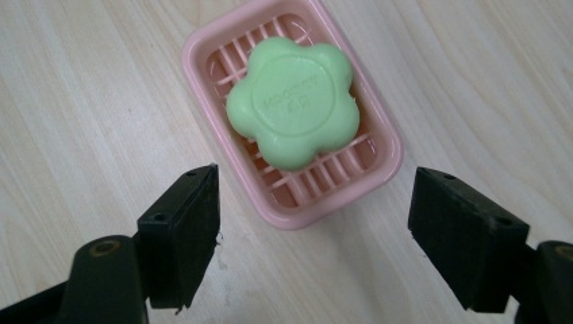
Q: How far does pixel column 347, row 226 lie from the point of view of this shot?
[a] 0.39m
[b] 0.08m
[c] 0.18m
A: [c] 0.18m
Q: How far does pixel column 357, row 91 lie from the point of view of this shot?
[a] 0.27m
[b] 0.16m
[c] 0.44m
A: [b] 0.16m
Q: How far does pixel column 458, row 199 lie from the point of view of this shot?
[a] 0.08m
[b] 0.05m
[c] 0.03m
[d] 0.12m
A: [a] 0.08m
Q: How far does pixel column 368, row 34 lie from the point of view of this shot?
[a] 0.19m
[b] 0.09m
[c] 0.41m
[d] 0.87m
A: [a] 0.19m
